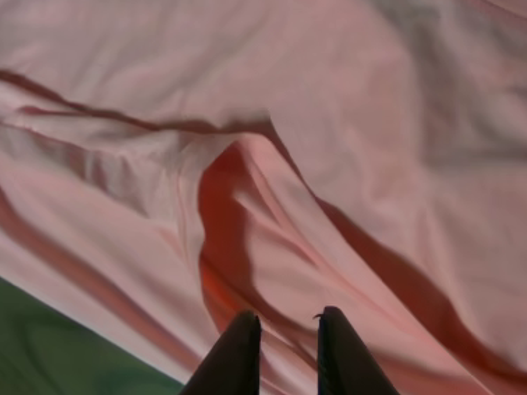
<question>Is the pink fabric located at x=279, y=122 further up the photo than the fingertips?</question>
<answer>yes</answer>
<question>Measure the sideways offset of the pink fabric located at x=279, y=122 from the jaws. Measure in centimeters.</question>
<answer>left 0.5 cm</answer>
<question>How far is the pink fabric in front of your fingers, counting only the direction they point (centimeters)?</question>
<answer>14.5 cm</answer>
